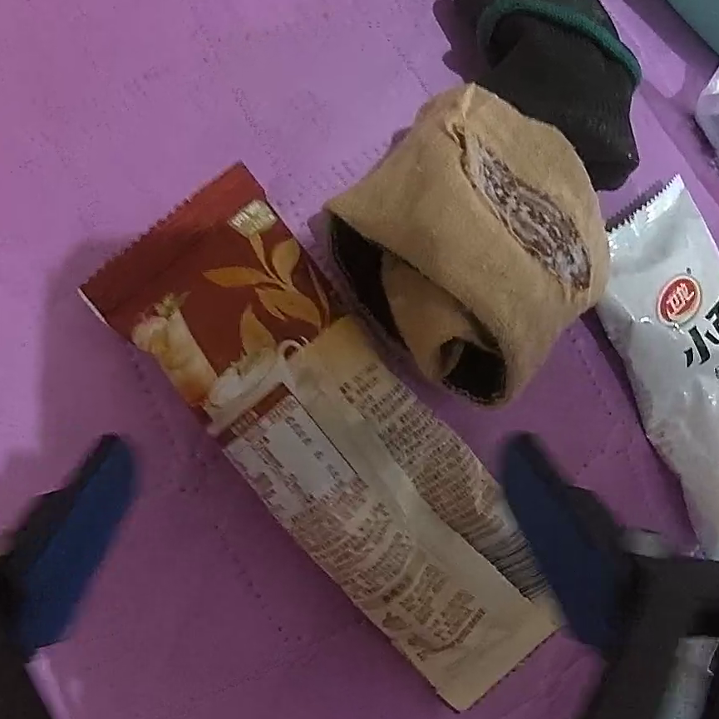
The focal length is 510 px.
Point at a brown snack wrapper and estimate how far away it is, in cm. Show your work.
Location: (388, 500)
Endpoints: (266, 503), (405, 386)
Size in pixels = √((405 − 266)² + (503 − 386)²) = 182 px
Real size ≈ 4.4 cm
Depth = focal length × real size / size in pixels = 510 × 4.4 / 182 = 12.3 cm
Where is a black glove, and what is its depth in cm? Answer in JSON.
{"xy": [550, 42], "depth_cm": 12.2}
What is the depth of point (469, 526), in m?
0.121
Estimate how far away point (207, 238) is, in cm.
12.5
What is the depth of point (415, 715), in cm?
11.2
